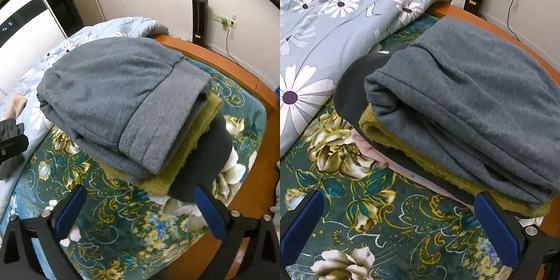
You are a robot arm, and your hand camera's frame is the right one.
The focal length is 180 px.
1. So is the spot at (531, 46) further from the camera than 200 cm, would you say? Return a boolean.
false
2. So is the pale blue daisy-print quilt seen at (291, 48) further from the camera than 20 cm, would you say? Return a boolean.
true
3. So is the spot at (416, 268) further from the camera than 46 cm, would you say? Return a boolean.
false
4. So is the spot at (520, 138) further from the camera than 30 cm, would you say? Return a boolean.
false
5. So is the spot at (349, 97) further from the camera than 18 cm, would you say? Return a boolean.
true
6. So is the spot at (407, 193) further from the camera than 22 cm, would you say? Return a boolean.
true
